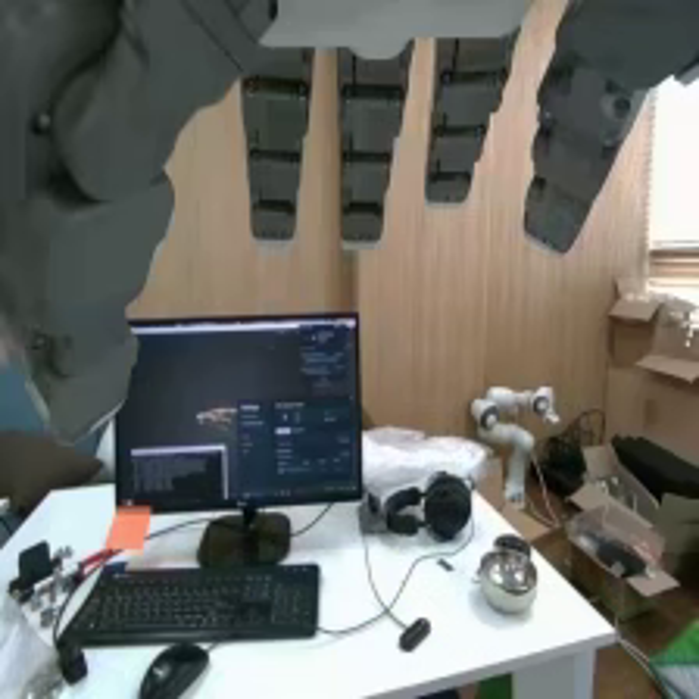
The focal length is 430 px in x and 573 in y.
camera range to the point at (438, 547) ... 3.2ft
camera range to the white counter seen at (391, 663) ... 2.3ft
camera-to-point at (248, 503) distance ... 3.1ft
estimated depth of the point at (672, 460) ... 7.3ft
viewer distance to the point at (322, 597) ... 2.7ft
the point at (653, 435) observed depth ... 9.3ft
